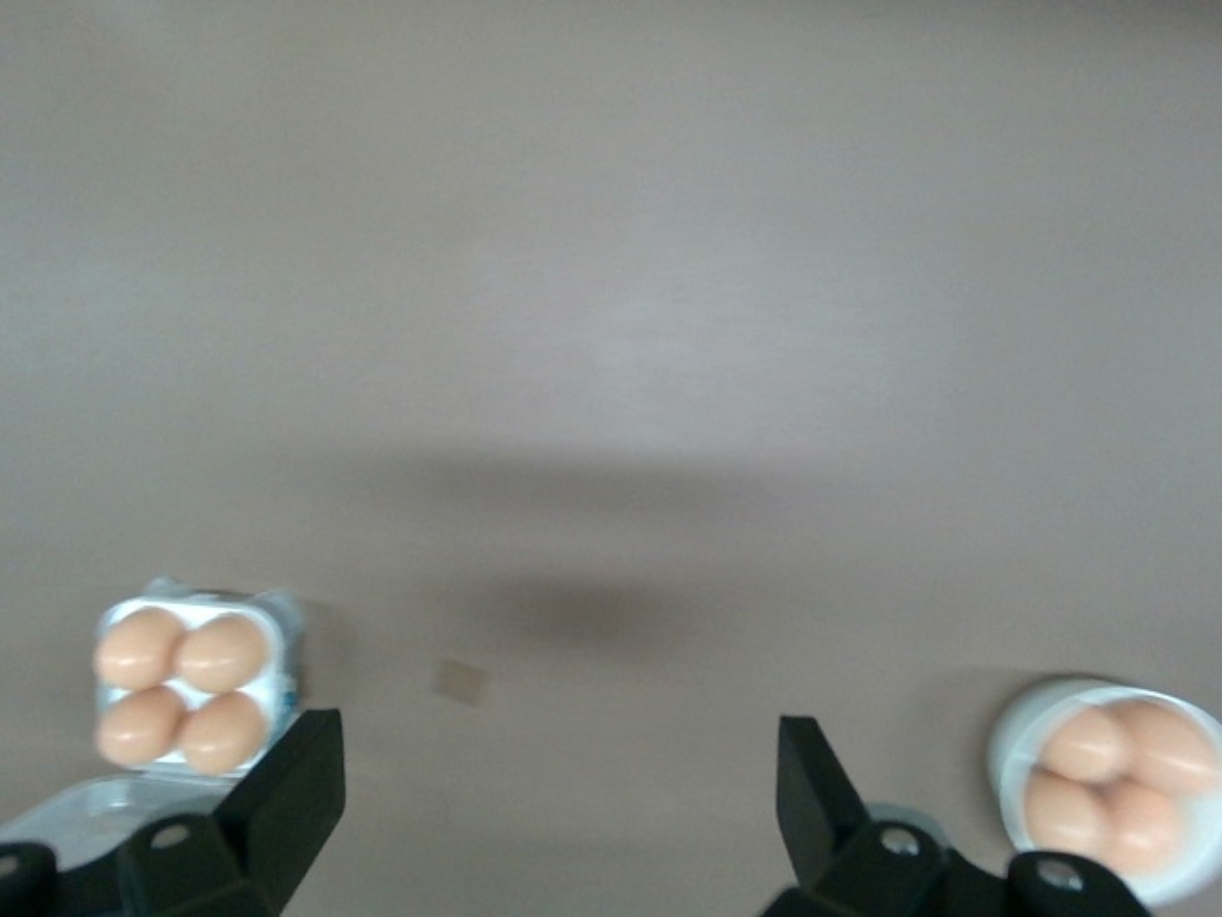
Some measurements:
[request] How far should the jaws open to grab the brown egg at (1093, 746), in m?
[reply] 0.040 metres
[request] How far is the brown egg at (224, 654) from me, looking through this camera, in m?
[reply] 0.399 metres
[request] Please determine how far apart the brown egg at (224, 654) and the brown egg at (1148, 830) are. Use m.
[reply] 0.506 metres
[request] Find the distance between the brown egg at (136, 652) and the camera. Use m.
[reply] 0.392 metres
